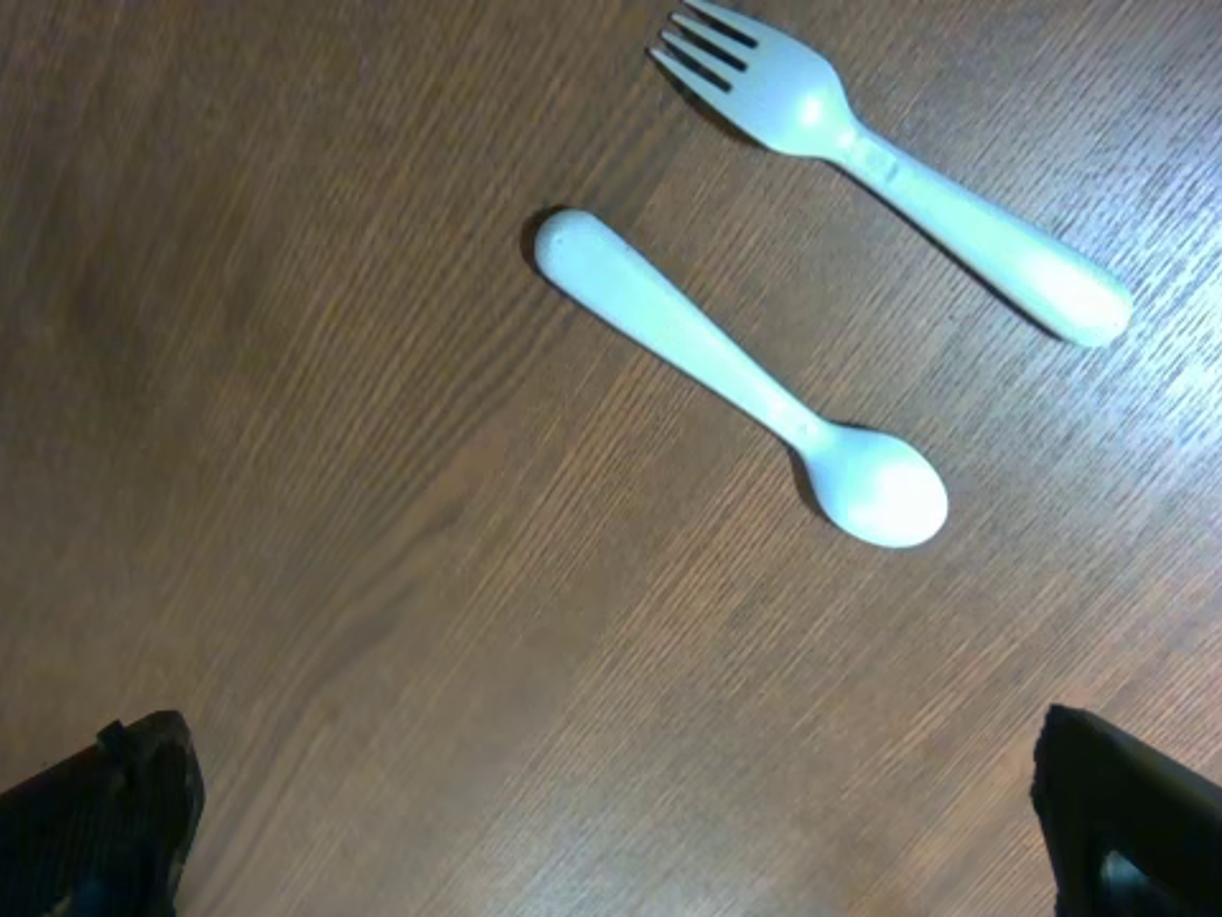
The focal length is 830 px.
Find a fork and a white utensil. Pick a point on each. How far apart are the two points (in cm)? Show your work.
Fork: at (770, 85), depth ≈ 21.7 cm
White utensil: at (877, 485), depth ≈ 25.9 cm
Offset across the image ≈ 11.5 cm
Depth offset = 25.9 − 21.7 = 4.2 cm
Distance = √(offset across the image² + depth offset²) = √(11.5² + 4.2²) = 12.2 cm
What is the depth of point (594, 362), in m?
0.255
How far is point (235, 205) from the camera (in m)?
0.240
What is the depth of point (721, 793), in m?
0.312
